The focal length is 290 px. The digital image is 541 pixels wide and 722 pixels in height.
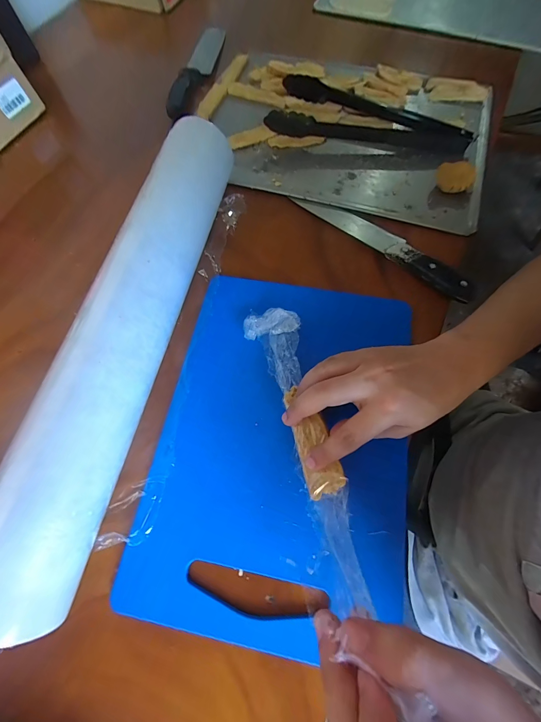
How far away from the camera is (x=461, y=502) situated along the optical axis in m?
0.342

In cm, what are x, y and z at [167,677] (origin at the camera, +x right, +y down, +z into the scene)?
(-8.0, 24.7, 22.8)

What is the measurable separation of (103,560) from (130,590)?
0.123 ft

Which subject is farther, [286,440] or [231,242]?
[231,242]

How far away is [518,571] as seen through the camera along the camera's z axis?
269mm

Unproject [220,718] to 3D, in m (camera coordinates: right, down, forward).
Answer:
(-0.037, 0.266, 0.217)

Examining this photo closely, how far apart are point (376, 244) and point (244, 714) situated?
46.3 cm

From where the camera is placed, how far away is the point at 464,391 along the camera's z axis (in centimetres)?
24.2

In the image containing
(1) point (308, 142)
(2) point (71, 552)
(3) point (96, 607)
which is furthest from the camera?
(1) point (308, 142)

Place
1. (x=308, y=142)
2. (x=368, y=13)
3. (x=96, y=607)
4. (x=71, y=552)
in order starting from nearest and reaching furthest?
(x=71, y=552) → (x=96, y=607) → (x=308, y=142) → (x=368, y=13)

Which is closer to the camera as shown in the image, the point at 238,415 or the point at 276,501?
the point at 276,501

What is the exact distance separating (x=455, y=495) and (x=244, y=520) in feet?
0.867

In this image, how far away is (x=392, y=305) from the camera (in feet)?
1.112

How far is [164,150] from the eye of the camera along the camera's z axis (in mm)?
334

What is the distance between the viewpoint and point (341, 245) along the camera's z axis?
374mm

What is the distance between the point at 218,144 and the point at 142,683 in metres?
0.542

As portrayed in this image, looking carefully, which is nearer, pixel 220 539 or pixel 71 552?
pixel 71 552

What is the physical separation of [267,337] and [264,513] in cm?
17.2

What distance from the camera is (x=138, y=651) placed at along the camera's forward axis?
23.4 cm

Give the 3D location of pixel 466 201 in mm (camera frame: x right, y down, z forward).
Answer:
(266, -216, 397)

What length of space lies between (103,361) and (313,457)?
19.3 centimetres

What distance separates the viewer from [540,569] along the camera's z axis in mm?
250

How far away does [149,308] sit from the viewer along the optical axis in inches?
10.66
